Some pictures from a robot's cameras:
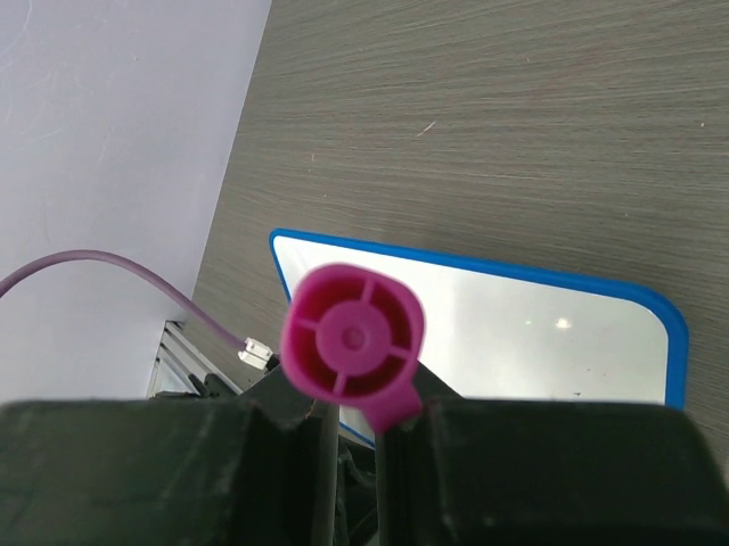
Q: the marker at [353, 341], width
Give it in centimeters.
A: approx. 2.0 cm
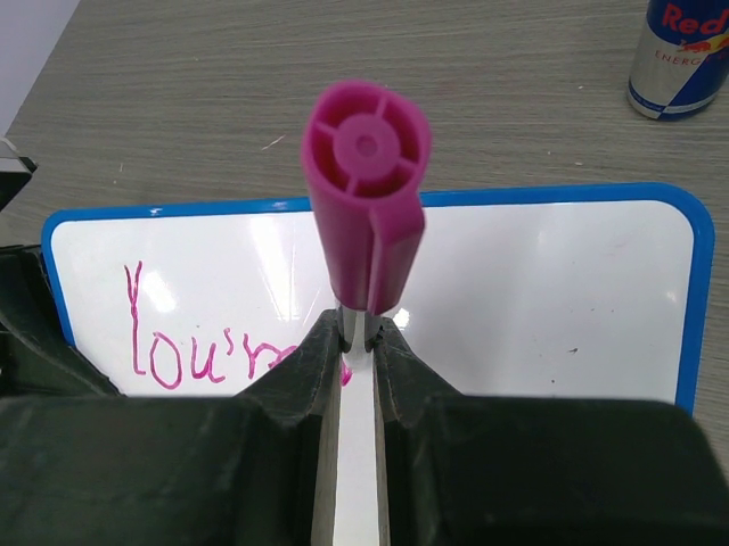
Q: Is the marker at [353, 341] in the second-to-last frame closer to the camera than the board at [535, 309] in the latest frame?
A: yep
